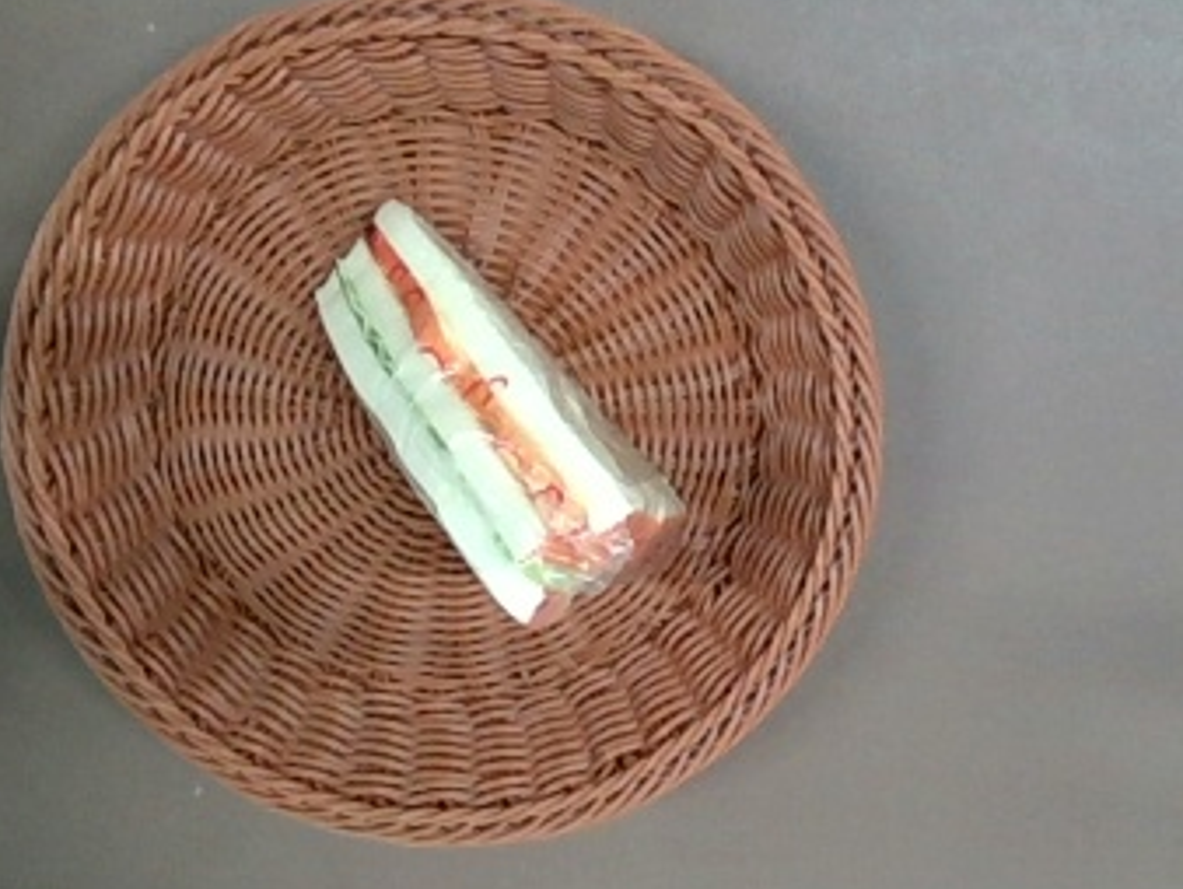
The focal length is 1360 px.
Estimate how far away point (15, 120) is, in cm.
48.0
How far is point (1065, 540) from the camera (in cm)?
52.5
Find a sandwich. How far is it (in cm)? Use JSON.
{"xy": [498, 418], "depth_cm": 40.7}
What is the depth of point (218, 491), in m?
0.50
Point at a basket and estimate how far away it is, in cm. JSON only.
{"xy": [148, 498], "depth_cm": 48.7}
